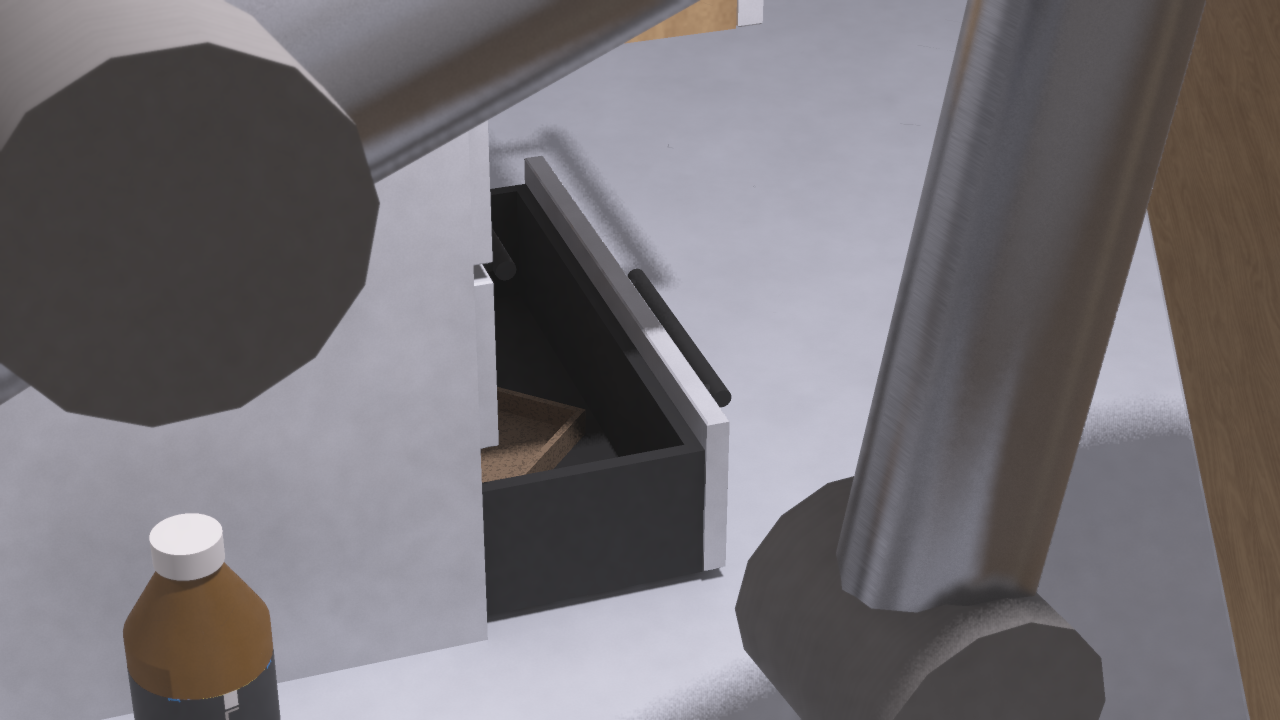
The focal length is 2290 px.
Measured from the camera, the surface at (x=233, y=604) is 96.3 centimetres away.
The surface at (x=547, y=467) lies at a distance from the surface at (x=707, y=551) of about 12.1 centimetres.
The estimated depth of the bottle at (x=198, y=633) from the camera is 95.4 centimetres.
The range from the camera to the surface at (x=707, y=551) is 117.8 centimetres.
The vector from the surface at (x=1019, y=218) to the bottle at (x=198, y=633) has a length of 38.3 centimetres.
For the surface at (x=503, y=13) versus the surface at (x=547, y=467), the deeper object is the surface at (x=547, y=467).
As far as I can tell, the surface at (x=419, y=545) is 110.4 centimetres from the camera.
